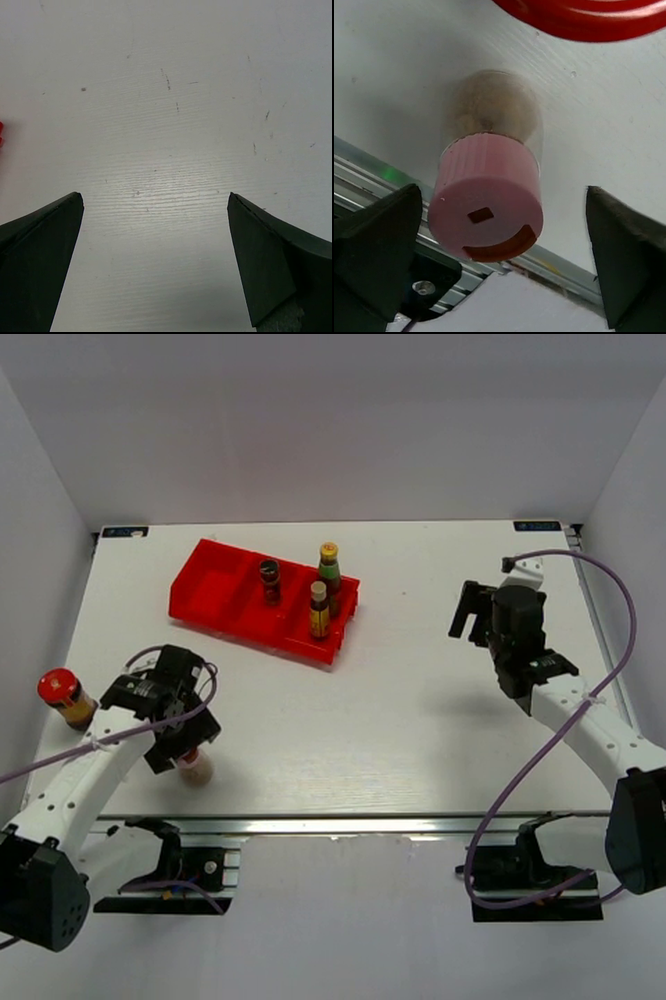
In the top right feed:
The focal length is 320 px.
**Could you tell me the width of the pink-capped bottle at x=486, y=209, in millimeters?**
44 mm.

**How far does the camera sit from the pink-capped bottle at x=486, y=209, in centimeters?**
12.5 cm.

